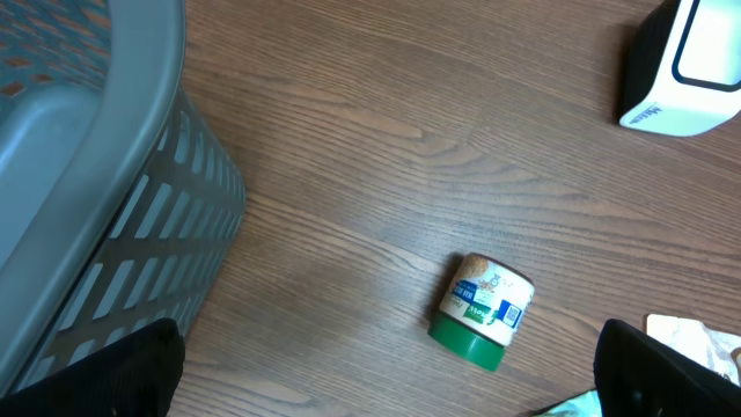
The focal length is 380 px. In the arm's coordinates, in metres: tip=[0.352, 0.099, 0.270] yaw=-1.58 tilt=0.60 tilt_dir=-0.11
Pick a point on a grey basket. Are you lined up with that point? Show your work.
Grey basket: pixel (117, 158)
Spot straight below the gripper: (352, 282)
Offset right in the image ≈ -0.065 m
Offset up in the image ≈ 0.046 m
Image right, in the arm's axes = (cos(yaw), sin(yaw)) = (cos(-1.58), sin(-1.58)) = (-0.009, -1.000)
Image up, in the arm's axes = (-sin(yaw), cos(yaw)) = (1.000, -0.009)
Move = offset right × image right + offset up × image up = -0.065 × (-0.009, -1.000) + 0.046 × (1.000, -0.009) = (0.047, 0.065) m
Goal = tip + move = (0.352, 0.099) + (0.047, 0.065) = (0.399, 0.164) m
Distance to move = √(0.047² + 0.065²) = 0.080 m
Lined up (within 0.02 m)? 0.080 ≥ 0.02, so no
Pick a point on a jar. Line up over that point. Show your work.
Jar: pixel (477, 320)
Spot straight below the gripper: (352, 282)
Offset right in the image ≈ 0.101 m
Offset up in the image ≈ -0.027 m
Image right, in the arm's axes = (cos(yaw), sin(yaw)) = (cos(-1.58), sin(-1.58)) = (-0.009, -1.000)
Image up, in the arm's axes = (-sin(yaw), cos(yaw)) = (1.000, -0.009)
Move = offset right × image right + offset up × image up = 0.101 × (-0.009, -1.000) + (-0.027) × (1.000, -0.009) = (-0.028, -0.101) m
Goal = tip + move = (0.352, 0.099) + (-0.028, -0.101) = (0.324, -0.002) m
Distance to move = √((-0.028)² + (-0.101)²) = 0.105 m
Lined up to begin with (within 0.02 m)? 0.105 ≥ 0.02, so no
